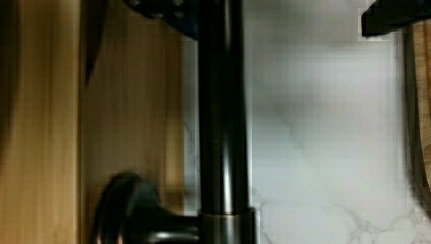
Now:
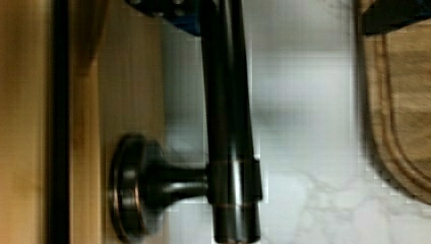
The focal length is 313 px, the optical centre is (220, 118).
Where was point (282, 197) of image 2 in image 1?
[319, 235]
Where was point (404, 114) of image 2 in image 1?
out of view
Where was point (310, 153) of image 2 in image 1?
[352, 187]
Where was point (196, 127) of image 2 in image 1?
hidden
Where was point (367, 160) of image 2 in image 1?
[416, 198]
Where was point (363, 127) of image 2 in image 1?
[413, 162]
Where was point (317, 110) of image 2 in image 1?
[361, 141]
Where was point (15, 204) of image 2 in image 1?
out of view
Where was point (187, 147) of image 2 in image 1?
hidden
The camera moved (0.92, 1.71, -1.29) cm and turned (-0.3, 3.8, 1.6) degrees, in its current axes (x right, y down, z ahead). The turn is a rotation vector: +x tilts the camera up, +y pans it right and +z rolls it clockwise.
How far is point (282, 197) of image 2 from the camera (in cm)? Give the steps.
Match in image 1: (319, 235)
Lens distortion: small
With the camera's turn undone = (319, 235) rotated by (0.3, -3.8, -1.6) degrees = (300, 229)
Disparity in y = 229 - 197 = 32 px
Pixels from centre = 229 - 118 = 111 px
Depth = (focal length * move down - pixels from centre * move ahead) / disparity = (313 * 1.71 - 111 * (-1.29)) / 32 = (535.23 - (-143.19)) / 32 = 678.42 / 32 = 21.2 cm
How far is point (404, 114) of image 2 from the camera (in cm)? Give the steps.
Match in image 1: out of view, so can't triangulate
Depth ≈ 20.3 cm
